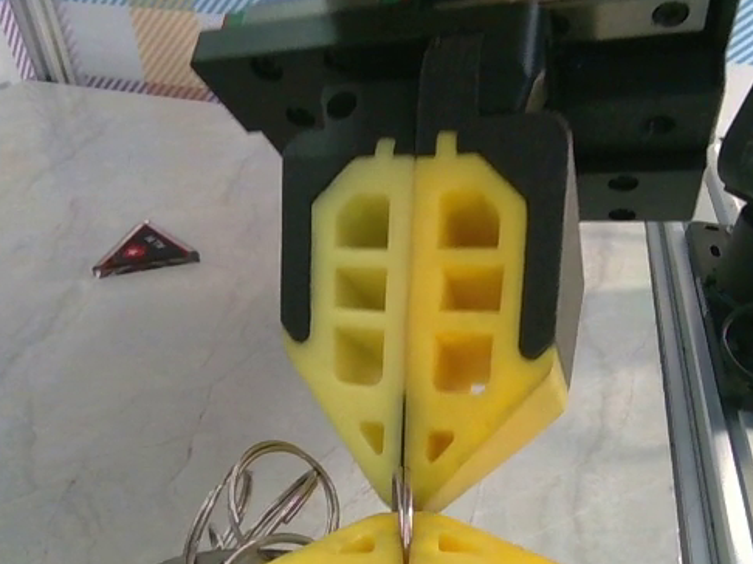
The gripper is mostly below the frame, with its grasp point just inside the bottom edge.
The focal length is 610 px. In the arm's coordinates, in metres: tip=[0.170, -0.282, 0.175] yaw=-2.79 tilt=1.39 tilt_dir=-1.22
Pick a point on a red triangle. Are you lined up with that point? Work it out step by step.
Red triangle: pixel (147, 248)
Spot straight below the gripper: below the image
Gap right in the image ~ -0.177 m
Gap up in the image ~ 0.325 m
Image right, in the arm's axes = (cos(yaw), sin(yaw)) = (cos(-2.79), sin(-2.79)) = (-0.939, -0.344)
Image up, in the arm's axes = (-sin(yaw), cos(yaw)) = (0.344, -0.939)
Move = gap right * image right + gap up * image up = -0.177 * (-0.939, -0.344) + 0.325 * (0.344, -0.939) = (0.278, -0.244) m
Target = tip + move = (0.170, -0.282) + (0.278, -0.244) = (0.448, -0.526) m
Length of the move = sqrt(0.278**2 + (-0.244)**2) = 0.370 m
Lined up (within 0.02 m)? 0.370 >= 0.02, so no
